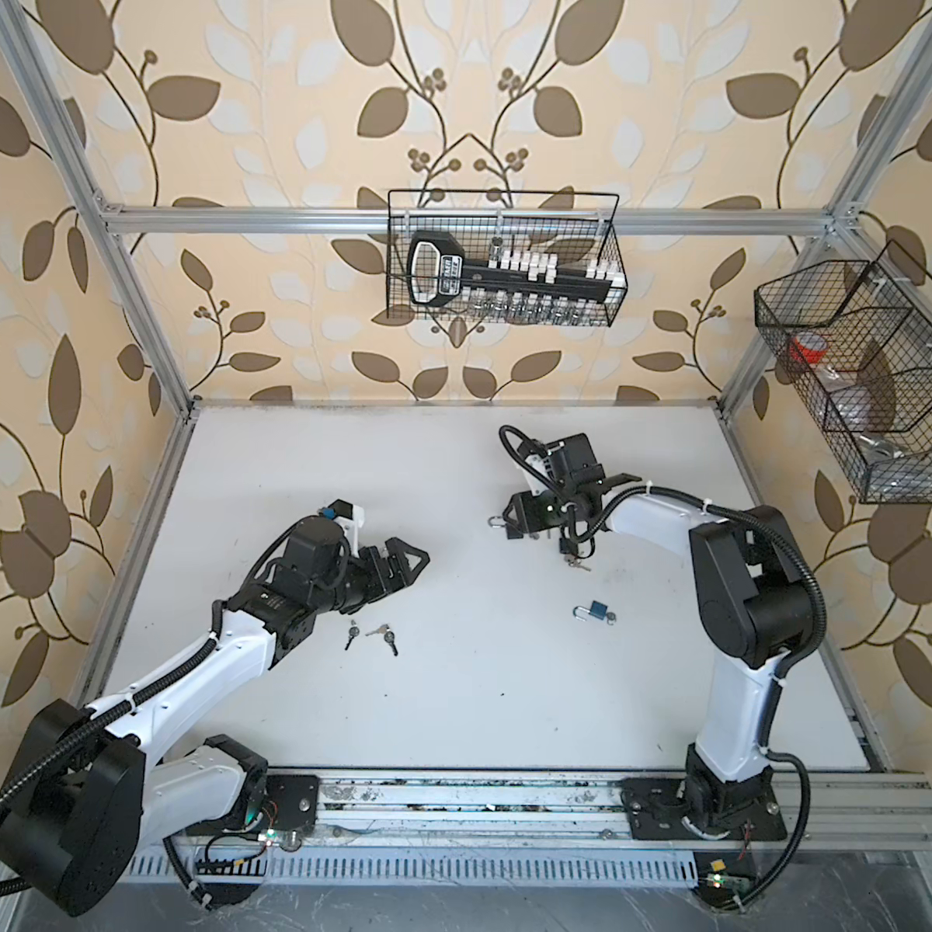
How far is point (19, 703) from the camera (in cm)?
77.9
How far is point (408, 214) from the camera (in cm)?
91.7
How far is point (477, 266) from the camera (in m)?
0.85
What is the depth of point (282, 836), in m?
0.72
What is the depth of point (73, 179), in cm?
87.2
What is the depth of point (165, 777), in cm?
54.6
